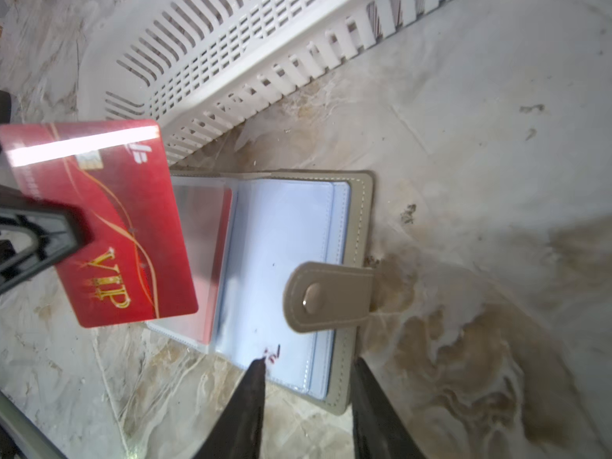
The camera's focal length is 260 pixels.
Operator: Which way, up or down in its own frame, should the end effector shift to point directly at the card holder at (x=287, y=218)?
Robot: up
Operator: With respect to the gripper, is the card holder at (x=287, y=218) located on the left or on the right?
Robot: left
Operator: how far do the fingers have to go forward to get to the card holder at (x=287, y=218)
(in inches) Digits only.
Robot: 2.6
